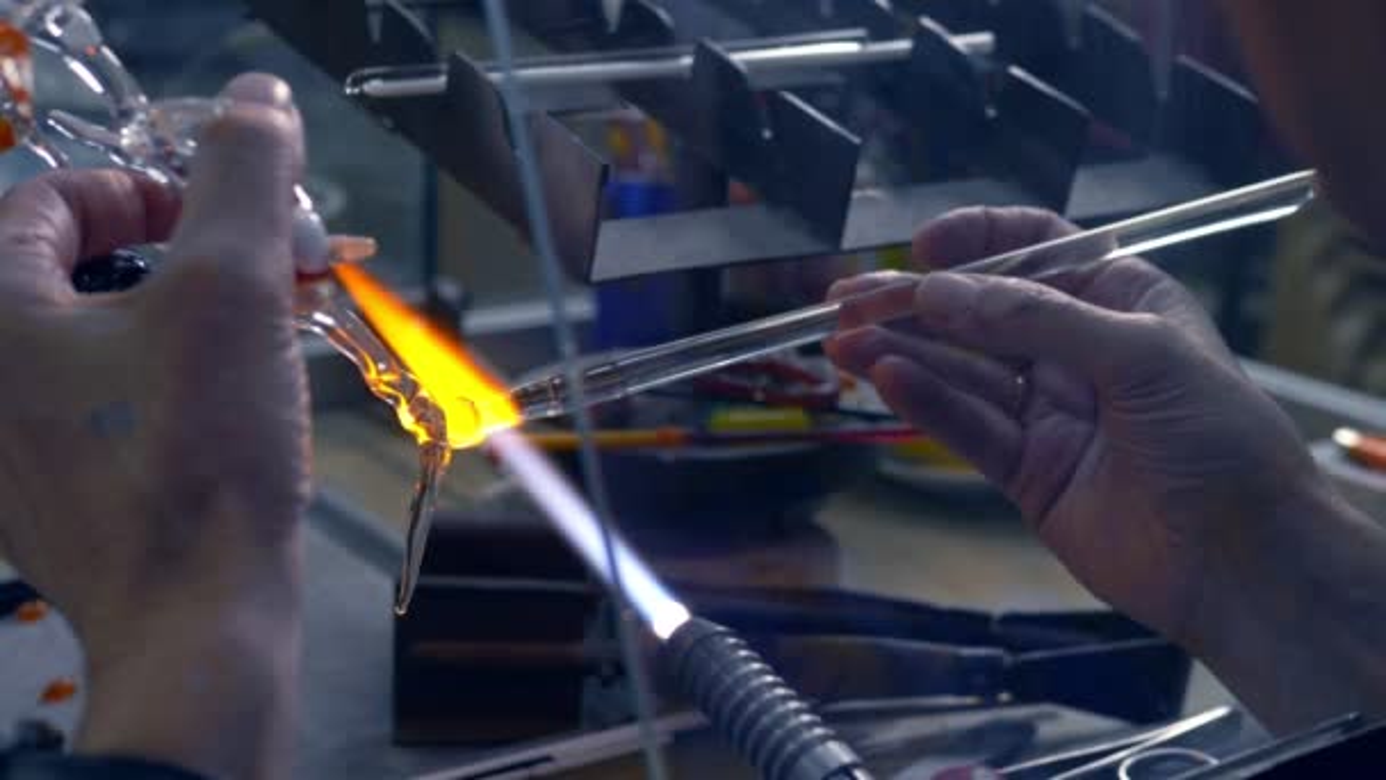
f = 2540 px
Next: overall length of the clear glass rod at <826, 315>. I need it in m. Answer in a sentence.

That's around 0.230 m.

